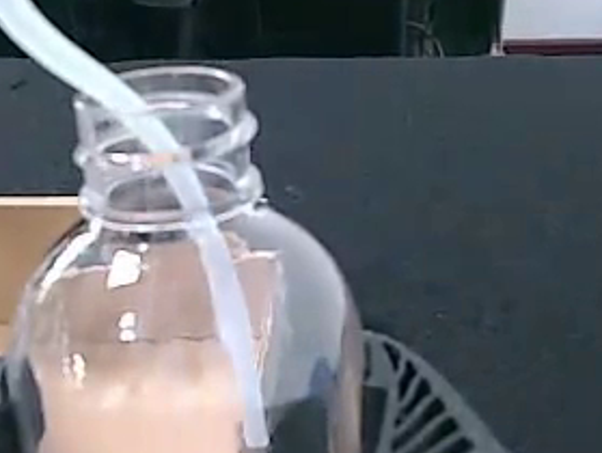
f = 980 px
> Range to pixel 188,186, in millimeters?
Depth: 111 mm.
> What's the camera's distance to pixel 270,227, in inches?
Depth: 4.6 in.
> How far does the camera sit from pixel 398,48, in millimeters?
Roughly 2149 mm from the viewpoint.
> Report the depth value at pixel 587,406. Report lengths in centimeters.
Around 29.2 cm.
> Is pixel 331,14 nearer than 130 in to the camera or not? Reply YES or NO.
YES
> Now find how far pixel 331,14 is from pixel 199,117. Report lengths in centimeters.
Roughly 200.4 cm.
